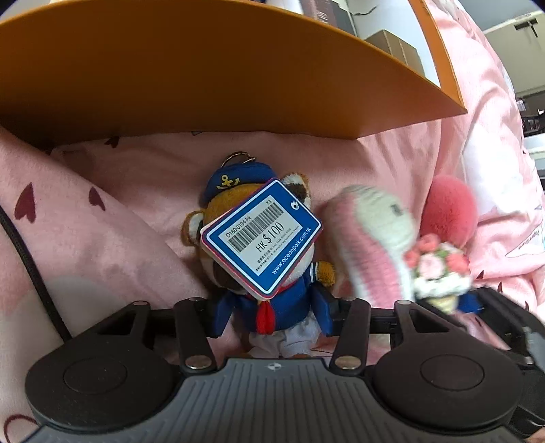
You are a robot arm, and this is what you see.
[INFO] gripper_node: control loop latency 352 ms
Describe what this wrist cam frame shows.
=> A black gripper is over a small plush toy with a tag on it, lying on pink fabric next to other soft toys and a brown box-like object.
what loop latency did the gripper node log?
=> The gripper node logged a control loop latency of 352 ms.
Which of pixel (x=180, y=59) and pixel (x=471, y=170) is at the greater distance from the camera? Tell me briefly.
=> My answer is pixel (x=471, y=170).
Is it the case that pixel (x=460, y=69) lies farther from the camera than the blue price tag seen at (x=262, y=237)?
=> Yes
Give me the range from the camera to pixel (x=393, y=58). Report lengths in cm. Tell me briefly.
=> Roughly 7.8cm.
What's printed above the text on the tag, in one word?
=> Barcode
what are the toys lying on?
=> Pink patterned fabric
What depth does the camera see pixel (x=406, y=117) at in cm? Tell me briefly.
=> 15.3cm from the camera.
